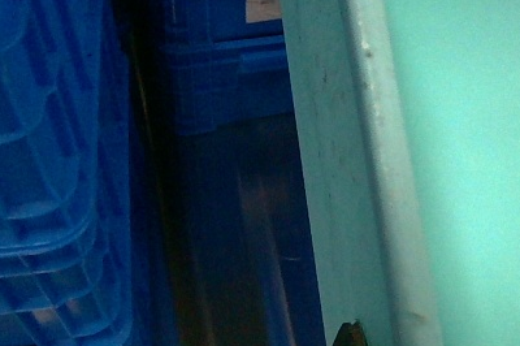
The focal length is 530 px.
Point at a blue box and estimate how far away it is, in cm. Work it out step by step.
Position in the image: (237, 81)
Edge pixels: (220, 43), (231, 121)
Apparent size = √((231 - 220)² + (121 - 43)²) = 79 px
Physical size ≈ 10.4 cm
Distance = focal length · physical size / apparent size = 530 · 10.4 / 79 = 69.8 cm
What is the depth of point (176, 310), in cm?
53.2
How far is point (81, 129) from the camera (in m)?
0.339
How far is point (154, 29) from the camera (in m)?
0.615
